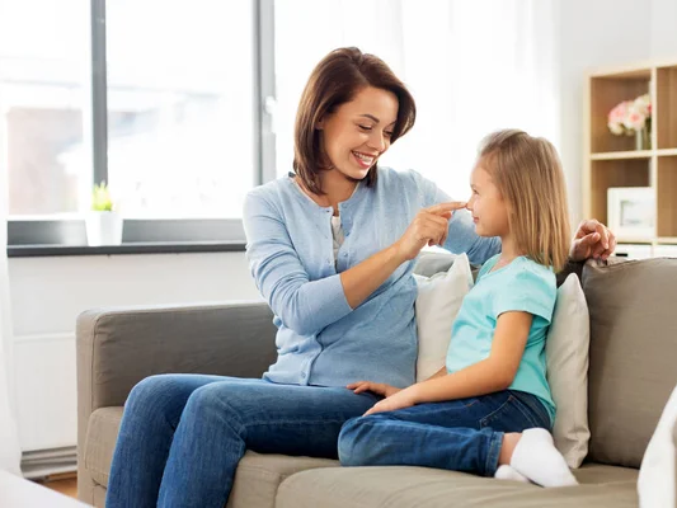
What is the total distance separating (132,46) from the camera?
147 inches

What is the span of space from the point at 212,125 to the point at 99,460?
1986 millimetres

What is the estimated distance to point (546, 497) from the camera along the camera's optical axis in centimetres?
149

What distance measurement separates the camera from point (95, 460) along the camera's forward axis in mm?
2216

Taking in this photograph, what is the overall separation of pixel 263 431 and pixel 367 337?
330 millimetres

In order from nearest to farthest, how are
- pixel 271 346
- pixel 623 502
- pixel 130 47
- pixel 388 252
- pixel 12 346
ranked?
pixel 623 502, pixel 388 252, pixel 271 346, pixel 12 346, pixel 130 47

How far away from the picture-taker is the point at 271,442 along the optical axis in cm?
184

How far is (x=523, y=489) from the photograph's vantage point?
1.53 metres

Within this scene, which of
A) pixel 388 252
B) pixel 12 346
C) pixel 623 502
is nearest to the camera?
pixel 623 502

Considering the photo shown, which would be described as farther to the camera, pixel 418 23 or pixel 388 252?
pixel 418 23

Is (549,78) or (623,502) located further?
(549,78)

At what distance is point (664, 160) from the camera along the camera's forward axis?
13.7 ft

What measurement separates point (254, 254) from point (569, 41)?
110 inches

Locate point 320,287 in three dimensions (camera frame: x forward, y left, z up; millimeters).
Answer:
(1979, 34, -64)

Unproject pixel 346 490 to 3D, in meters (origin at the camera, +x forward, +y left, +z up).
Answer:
(1.60, -0.01, -0.36)

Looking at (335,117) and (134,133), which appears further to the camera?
(134,133)

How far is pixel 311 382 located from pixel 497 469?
1.62 feet

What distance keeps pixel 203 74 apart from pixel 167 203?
0.51 metres

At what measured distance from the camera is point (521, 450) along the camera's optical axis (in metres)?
1.64

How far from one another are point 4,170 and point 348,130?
1425 mm

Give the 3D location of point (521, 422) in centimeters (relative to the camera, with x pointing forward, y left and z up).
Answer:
(177, -31, -29)

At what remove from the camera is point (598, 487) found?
1.58 m

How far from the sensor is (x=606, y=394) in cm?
187
